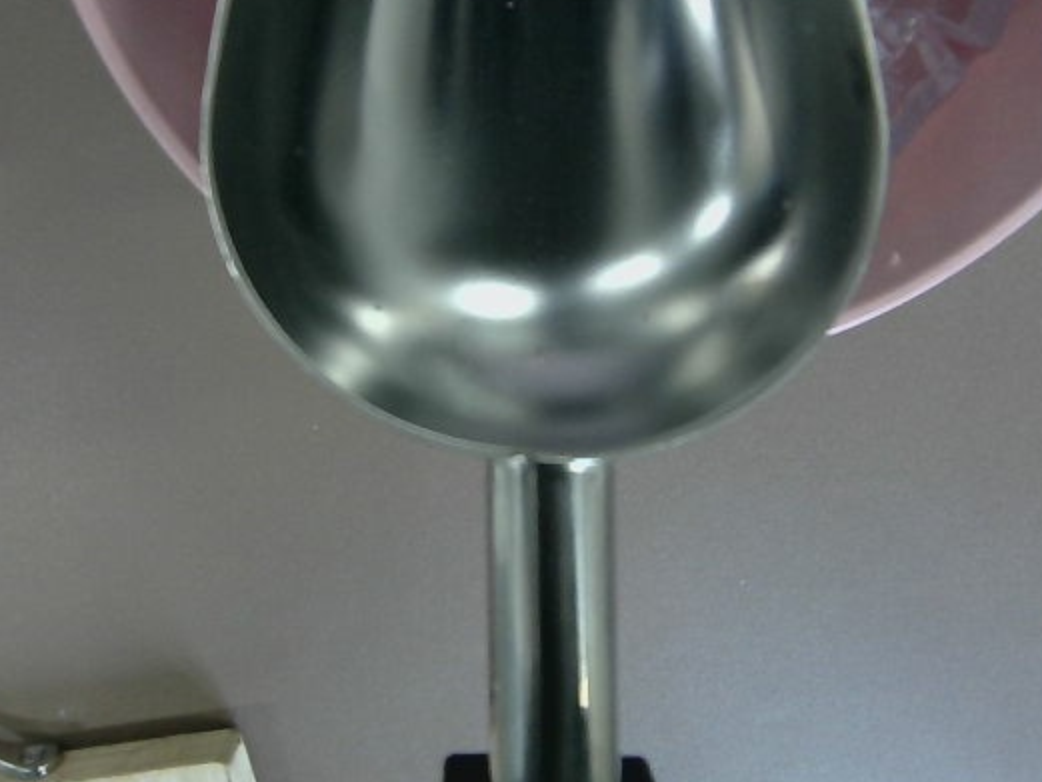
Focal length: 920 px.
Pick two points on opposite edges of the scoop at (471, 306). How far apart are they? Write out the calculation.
Physical size ≈ 8.4 cm
Opposite edges: (253, 306), (839, 306)
Size in pixels = 839 - 253 = 586 px
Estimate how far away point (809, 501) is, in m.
0.283
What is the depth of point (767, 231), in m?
0.141
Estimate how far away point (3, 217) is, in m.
0.265
